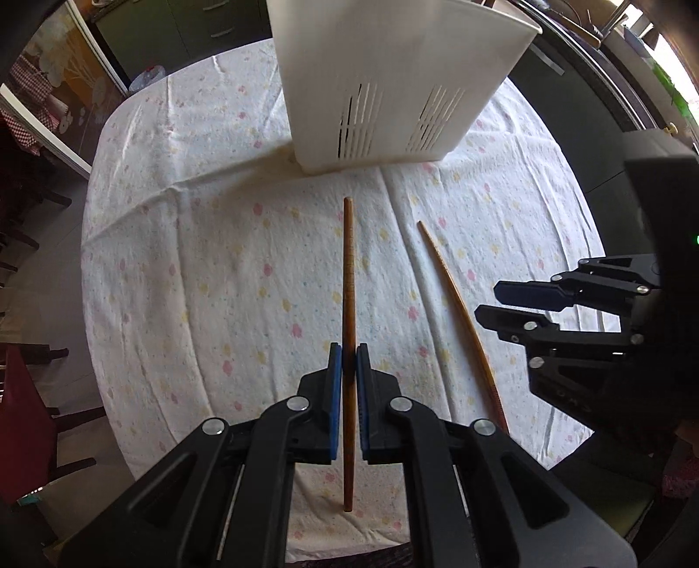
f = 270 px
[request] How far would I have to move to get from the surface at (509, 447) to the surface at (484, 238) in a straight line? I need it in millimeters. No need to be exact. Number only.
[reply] 192
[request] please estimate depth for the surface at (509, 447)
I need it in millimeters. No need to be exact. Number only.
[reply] 52
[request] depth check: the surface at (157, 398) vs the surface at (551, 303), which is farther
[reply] surface at (157, 398)
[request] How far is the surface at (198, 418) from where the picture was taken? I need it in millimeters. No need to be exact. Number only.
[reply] 170
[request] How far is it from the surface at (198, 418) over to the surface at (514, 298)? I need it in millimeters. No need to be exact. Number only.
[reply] 253
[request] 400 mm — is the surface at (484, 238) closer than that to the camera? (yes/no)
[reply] yes
